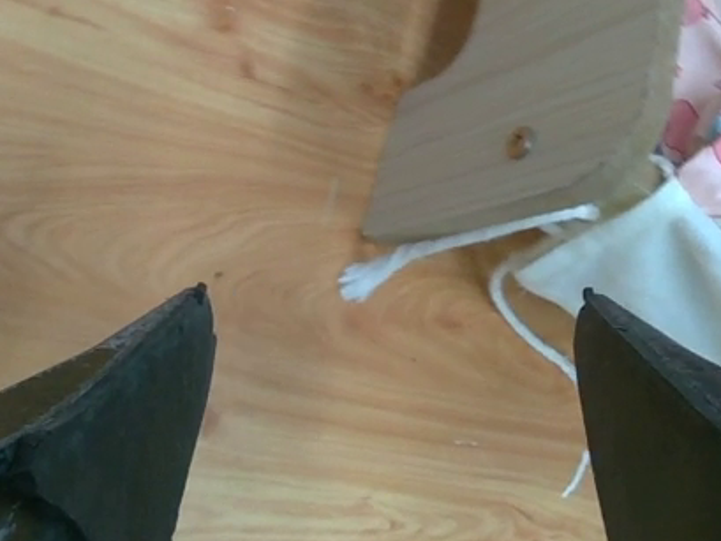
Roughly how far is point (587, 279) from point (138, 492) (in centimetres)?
22.4

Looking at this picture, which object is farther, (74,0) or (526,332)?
(526,332)

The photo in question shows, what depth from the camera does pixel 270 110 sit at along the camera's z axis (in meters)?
0.321

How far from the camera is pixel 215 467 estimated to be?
29.5 centimetres

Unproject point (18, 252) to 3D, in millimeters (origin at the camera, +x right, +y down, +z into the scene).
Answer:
(-116, -6, 264)

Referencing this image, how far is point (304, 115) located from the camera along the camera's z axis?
0.329 meters

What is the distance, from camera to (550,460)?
0.387 meters

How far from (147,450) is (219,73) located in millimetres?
228

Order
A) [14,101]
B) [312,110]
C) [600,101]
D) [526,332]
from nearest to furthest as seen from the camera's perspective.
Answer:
[600,101] < [14,101] < [312,110] < [526,332]

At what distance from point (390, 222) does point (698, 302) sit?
127mm

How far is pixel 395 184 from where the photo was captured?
324 millimetres

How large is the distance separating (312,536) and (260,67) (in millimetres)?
194

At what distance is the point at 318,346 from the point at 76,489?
9.34 inches

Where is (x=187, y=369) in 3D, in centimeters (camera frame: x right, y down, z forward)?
(-2.9, 1.6, 13.0)

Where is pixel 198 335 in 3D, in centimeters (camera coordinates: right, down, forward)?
(-2.8, 1.1, 13.5)

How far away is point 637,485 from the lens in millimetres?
109

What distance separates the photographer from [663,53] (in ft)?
0.753

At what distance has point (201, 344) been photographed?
0.456 feet

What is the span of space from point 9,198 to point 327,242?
0.408ft

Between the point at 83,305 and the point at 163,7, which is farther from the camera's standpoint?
the point at 163,7

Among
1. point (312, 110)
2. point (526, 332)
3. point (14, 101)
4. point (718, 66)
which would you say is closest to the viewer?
point (14, 101)

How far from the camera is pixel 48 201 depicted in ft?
0.888

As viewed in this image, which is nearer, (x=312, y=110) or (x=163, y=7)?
(x=163, y=7)
